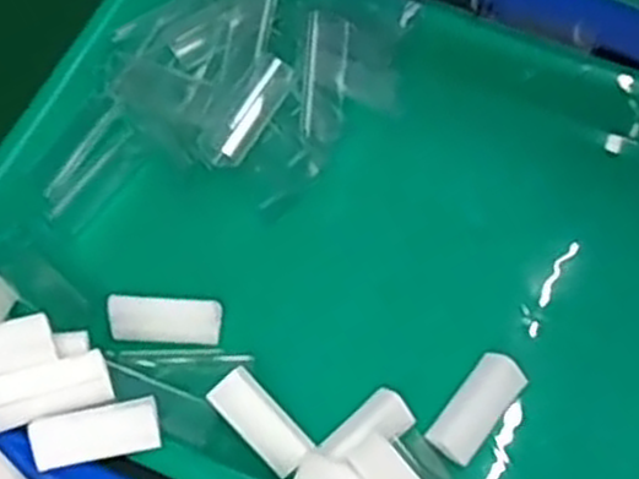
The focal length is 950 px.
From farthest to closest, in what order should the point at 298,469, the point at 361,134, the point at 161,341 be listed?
1. the point at 361,134
2. the point at 161,341
3. the point at 298,469

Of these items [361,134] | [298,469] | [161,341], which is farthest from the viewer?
[361,134]

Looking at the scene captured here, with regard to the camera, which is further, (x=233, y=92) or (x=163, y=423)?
(x=233, y=92)

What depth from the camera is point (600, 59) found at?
43.3 centimetres

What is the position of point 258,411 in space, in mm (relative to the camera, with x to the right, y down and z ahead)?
(-24, 68, 372)

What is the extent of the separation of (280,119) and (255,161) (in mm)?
23

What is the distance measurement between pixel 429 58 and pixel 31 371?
0.227m

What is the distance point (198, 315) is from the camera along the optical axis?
403 millimetres

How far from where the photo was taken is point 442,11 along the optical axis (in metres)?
0.449

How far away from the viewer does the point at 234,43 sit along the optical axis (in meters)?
0.452

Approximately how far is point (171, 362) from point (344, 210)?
0.111 meters

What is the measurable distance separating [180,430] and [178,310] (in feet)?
0.173

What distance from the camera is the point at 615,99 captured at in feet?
1.440

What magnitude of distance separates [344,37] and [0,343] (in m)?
0.204

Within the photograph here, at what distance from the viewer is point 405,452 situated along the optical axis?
0.367m

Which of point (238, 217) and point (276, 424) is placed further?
point (238, 217)

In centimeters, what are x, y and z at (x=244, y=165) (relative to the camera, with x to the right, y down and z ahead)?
(-3.4, -3.3, 43.4)

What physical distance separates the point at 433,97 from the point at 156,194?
0.446 feet

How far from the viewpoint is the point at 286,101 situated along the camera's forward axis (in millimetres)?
441

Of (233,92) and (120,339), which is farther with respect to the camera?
(233,92)

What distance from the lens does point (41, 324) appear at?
0.361 meters

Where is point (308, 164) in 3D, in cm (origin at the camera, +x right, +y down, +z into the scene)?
(-0.5, -3.4, 43.7)

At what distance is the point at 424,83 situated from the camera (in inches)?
17.67
